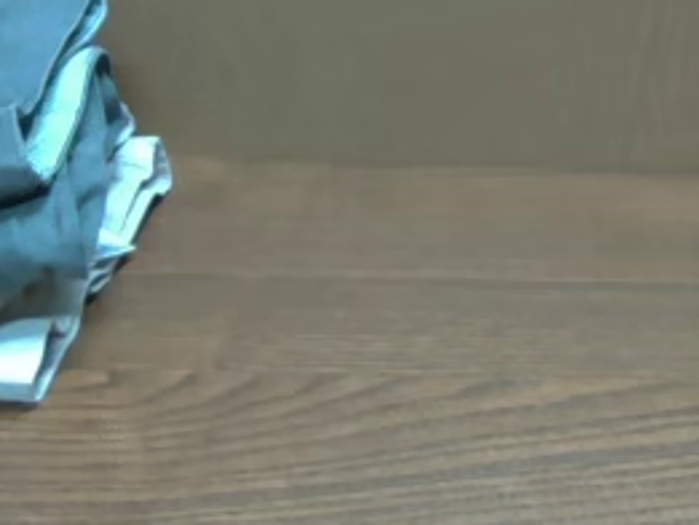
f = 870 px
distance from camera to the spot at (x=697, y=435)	37.3 cm
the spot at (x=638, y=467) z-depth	35.4 cm
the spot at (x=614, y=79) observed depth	59.3 cm
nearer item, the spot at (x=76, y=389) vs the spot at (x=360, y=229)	The spot at (x=76, y=389)
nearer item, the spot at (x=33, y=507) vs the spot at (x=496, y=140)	The spot at (x=33, y=507)
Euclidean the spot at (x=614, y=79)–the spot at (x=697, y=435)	30.0 cm
